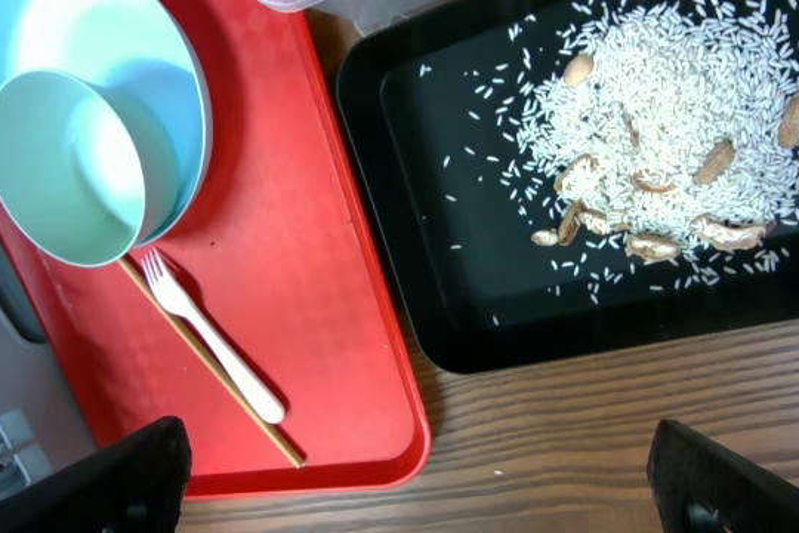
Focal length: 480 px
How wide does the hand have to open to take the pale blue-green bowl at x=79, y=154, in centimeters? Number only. 11.9
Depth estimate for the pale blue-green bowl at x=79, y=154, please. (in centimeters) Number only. 33.8
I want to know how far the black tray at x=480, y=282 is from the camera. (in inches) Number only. 11.6
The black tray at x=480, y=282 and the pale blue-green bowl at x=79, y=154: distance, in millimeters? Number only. 296
